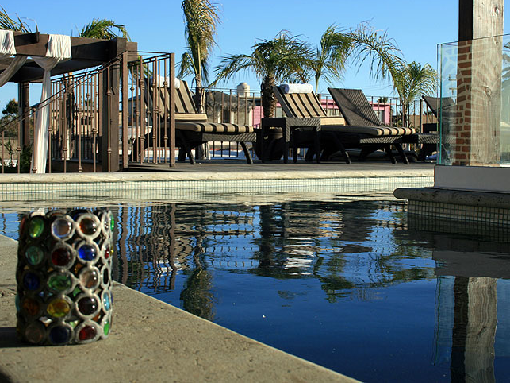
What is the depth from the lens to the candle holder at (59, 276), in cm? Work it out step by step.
Edge pixels: (62, 209), (62, 345)
Real size parallel to the image plane: about 33.3 cm
Apparent size = 345 - 209 = 136 px
Focal length: about 670 px
Depth = focal length * real size / apparent size = 670 * 33.3 / 136 = 164.1 cm
